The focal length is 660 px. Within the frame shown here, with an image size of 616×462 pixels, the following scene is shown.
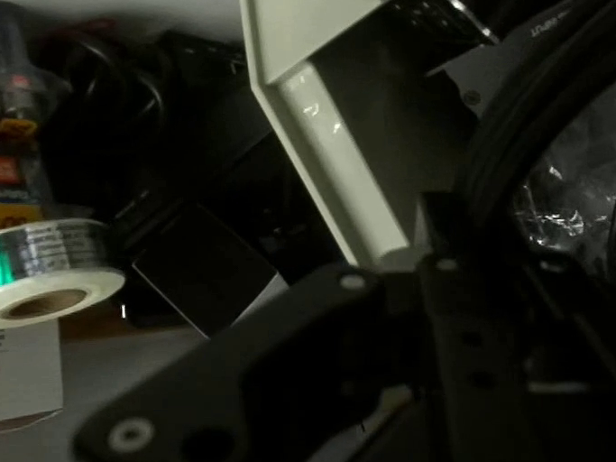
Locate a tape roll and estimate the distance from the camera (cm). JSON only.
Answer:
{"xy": [35, 294], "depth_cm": 27.0}

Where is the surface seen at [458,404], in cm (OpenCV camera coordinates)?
(1.8, 2.1, 8.0)

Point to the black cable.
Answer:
(530,83)

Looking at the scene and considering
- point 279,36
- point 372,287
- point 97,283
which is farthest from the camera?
point 97,283

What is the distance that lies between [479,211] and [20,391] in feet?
0.905

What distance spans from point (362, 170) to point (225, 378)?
12.5 cm

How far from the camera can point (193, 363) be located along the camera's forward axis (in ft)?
0.324

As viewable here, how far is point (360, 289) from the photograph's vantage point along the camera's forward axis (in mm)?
117

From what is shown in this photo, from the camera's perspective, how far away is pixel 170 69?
318 millimetres

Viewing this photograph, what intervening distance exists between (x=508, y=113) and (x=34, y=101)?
0.202 meters

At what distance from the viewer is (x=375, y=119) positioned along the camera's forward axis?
0.741ft

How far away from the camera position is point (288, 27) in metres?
0.213

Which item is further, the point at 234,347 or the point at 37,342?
the point at 37,342

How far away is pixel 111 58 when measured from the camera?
29.4 cm

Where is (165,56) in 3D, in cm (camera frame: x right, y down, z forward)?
(-6.8, -8.4, 32.0)

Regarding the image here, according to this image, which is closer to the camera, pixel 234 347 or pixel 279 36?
pixel 234 347

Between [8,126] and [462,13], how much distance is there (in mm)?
187

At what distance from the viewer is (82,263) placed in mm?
267

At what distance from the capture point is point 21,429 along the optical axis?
34.8 cm
